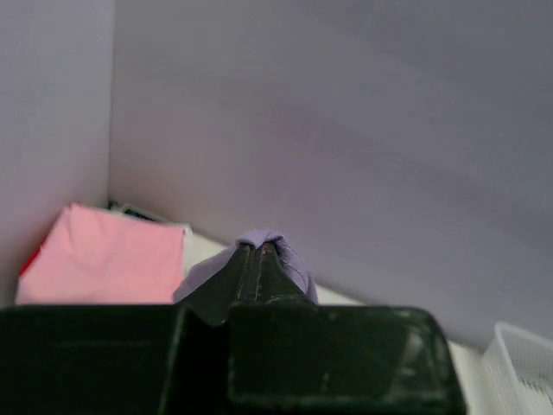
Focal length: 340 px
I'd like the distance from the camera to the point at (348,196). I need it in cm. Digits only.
66.0
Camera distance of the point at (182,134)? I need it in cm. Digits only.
65.5
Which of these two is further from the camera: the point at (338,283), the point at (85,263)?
point at (338,283)
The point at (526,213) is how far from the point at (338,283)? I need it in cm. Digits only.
39.8
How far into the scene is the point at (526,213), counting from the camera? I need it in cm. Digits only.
60.1
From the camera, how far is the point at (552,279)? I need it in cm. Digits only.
67.3
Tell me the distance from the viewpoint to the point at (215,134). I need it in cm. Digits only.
64.0
